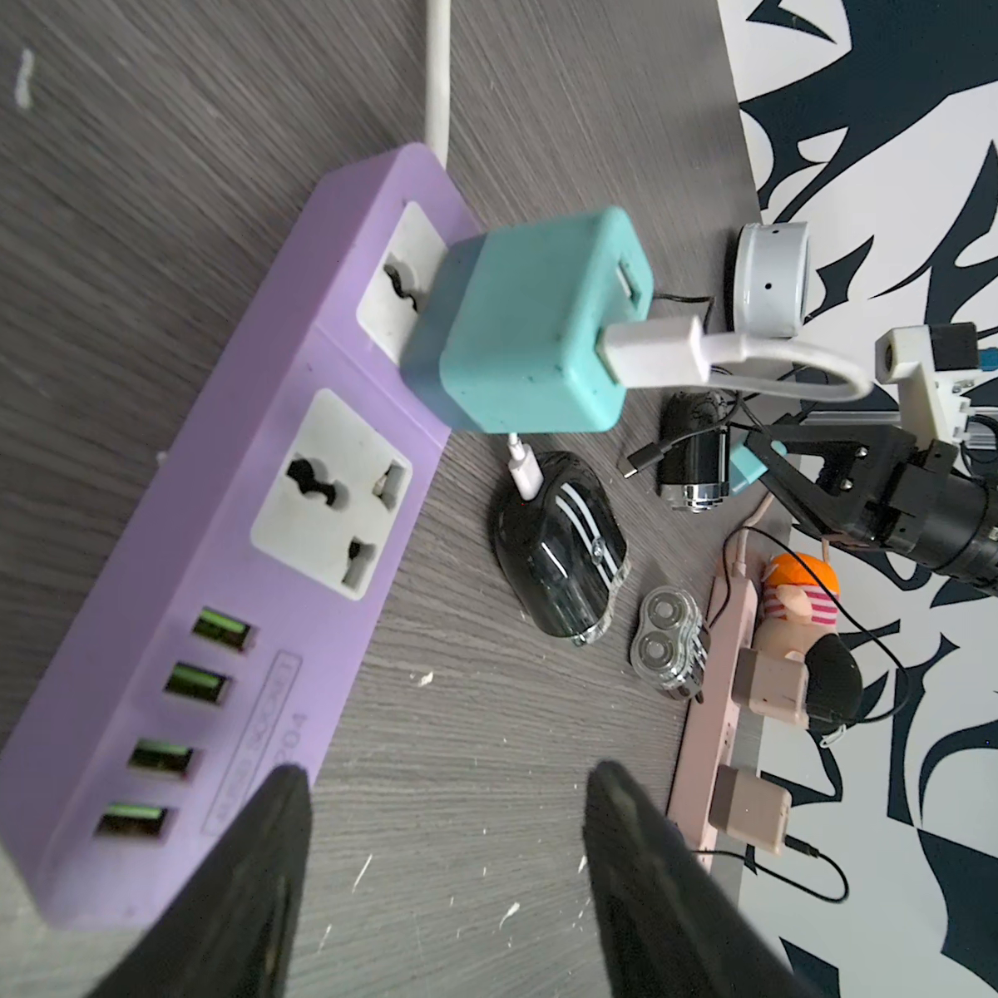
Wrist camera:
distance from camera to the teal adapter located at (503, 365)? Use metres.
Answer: 0.111 metres.
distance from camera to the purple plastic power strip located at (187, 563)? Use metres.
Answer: 0.096 metres.
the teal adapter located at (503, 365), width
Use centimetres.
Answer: 4.9 centimetres.
